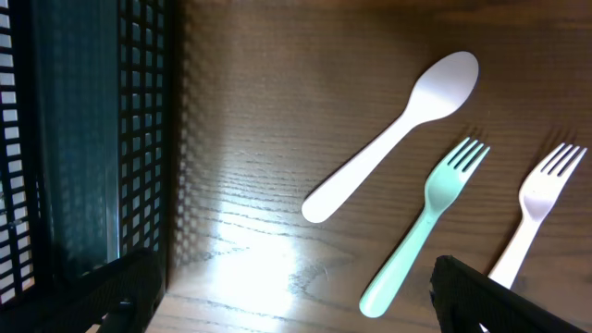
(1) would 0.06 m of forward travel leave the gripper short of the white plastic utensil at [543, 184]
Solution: Yes.
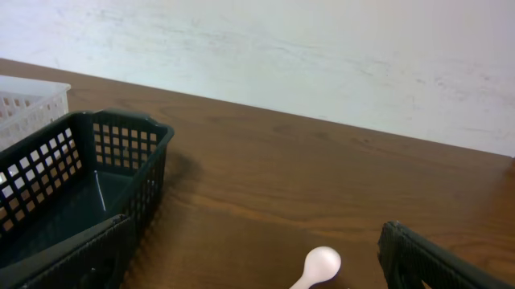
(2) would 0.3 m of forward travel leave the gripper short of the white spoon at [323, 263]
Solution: No.
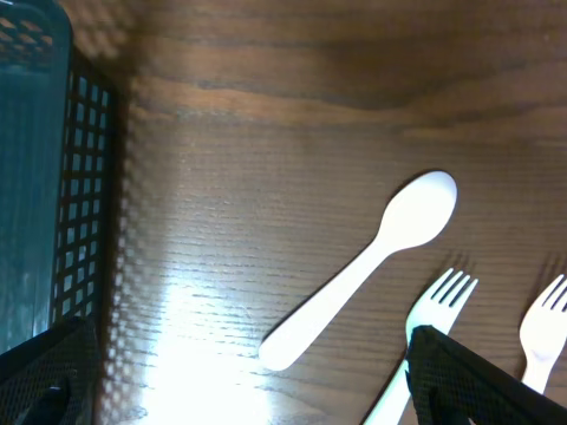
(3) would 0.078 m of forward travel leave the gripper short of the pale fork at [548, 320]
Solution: Yes.
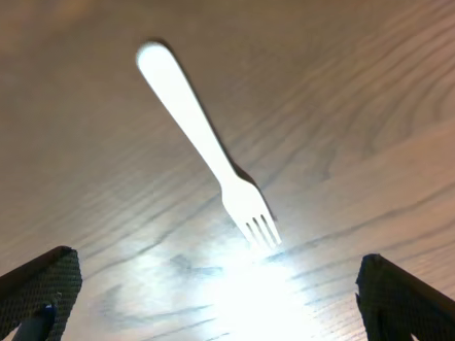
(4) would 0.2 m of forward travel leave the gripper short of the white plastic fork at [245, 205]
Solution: No.
